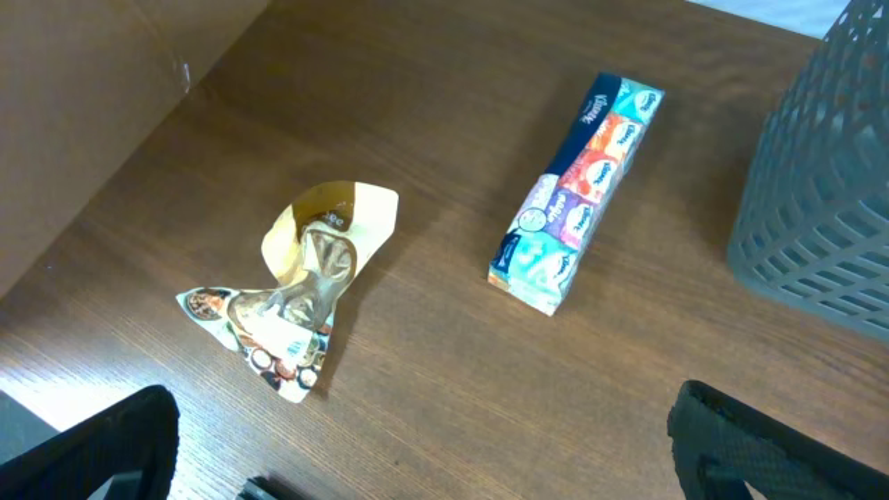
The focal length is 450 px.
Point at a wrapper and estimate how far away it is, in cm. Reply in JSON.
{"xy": [331, 229], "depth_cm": 43.9}
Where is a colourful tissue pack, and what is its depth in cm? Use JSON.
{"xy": [545, 243], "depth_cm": 40.7}
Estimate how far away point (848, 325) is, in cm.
41.6
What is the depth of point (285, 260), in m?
0.42
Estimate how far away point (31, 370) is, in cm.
44.7
